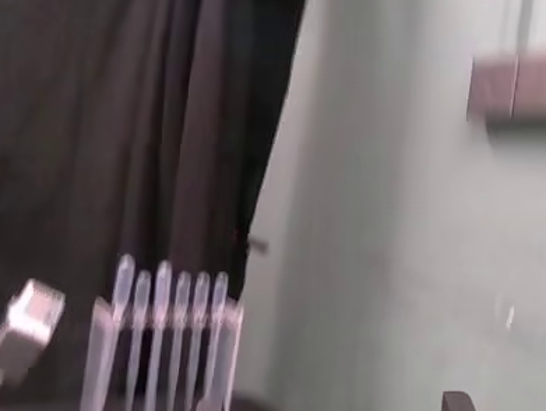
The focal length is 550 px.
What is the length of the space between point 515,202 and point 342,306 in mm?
498

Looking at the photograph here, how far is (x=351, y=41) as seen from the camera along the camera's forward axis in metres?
1.098

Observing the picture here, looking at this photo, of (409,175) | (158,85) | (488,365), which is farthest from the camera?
(158,85)

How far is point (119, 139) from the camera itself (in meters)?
1.109

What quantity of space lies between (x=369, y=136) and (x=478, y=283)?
1.194 feet

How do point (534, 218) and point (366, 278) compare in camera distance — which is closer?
point (534, 218)

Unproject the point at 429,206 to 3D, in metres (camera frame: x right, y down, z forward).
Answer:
(0.267, 0.001, 0.928)

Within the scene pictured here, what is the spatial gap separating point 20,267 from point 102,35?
0.507 meters

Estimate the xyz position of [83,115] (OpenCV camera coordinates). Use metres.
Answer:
(-0.388, -0.184, 1.151)

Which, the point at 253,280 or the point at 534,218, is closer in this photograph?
the point at 534,218

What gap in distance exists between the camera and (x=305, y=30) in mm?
1244

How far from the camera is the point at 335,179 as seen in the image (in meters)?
1.167

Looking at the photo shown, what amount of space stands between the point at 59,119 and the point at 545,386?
39.93 inches

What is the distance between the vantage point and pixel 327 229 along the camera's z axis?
1210mm

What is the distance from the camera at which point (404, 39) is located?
96.2 centimetres

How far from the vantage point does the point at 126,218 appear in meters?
1.111

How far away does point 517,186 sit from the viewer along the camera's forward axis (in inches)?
30.32

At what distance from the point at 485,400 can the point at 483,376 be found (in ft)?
0.124

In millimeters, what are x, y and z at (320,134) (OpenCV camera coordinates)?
(105, -155, 1213)

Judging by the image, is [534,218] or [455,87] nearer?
[534,218]

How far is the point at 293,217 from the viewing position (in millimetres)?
1331

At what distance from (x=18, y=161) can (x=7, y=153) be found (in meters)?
0.026

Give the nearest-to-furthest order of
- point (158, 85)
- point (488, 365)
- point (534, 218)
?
point (534, 218) < point (488, 365) < point (158, 85)
